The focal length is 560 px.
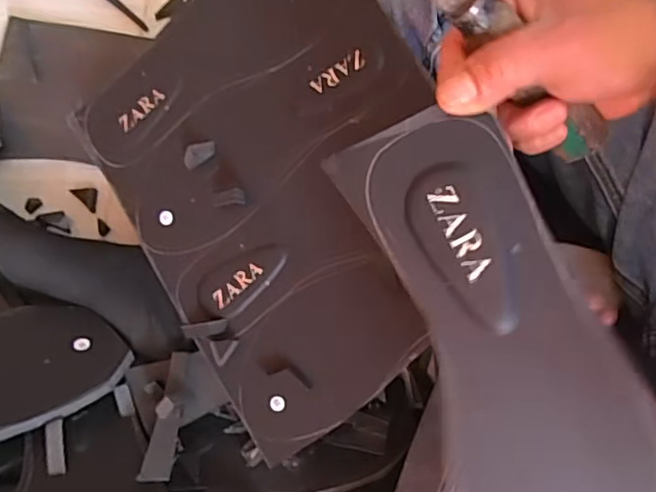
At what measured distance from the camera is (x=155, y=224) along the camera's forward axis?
475mm

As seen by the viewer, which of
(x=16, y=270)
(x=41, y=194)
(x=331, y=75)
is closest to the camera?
(x=331, y=75)

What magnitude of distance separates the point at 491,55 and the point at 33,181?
19.19 inches

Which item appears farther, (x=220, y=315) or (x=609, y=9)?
(x=220, y=315)

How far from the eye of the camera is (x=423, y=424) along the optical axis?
434 mm

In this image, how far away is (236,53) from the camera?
0.465m

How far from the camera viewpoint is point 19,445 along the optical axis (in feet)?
1.411

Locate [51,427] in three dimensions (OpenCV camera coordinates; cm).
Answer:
(-19.5, 13.2, 42.1)

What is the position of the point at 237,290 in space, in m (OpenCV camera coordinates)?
(-0.067, 0.036, 0.444)

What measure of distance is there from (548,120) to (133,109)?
1.144ft

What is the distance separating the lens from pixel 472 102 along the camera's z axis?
0.810ft

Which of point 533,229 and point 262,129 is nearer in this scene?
point 533,229

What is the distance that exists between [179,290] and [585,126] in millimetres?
321

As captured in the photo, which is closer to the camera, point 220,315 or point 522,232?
point 522,232

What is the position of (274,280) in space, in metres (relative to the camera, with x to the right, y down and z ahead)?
(-0.039, 0.027, 0.437)

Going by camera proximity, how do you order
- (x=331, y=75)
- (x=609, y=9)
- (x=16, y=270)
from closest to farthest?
(x=609, y=9) → (x=331, y=75) → (x=16, y=270)

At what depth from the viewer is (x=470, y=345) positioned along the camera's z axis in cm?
25.5

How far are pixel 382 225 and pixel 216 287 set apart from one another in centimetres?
21.9

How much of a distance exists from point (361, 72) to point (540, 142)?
0.188 m

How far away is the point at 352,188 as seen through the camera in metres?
0.269

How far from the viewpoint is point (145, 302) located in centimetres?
47.6

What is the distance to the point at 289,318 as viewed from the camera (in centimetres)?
42.9

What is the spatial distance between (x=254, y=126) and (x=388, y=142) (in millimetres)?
216
